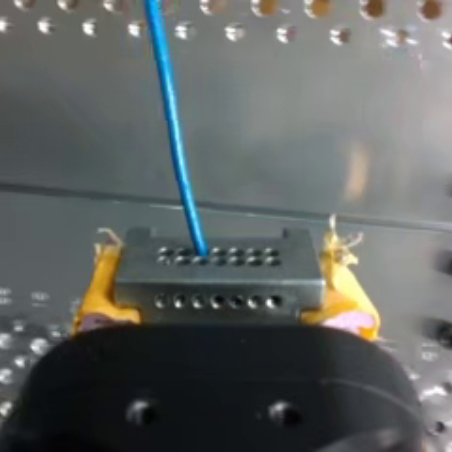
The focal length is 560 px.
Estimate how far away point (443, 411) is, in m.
0.245
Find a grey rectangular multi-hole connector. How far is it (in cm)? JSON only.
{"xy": [255, 283], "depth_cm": 11.4}
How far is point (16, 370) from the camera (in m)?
0.290
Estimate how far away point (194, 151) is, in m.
0.237
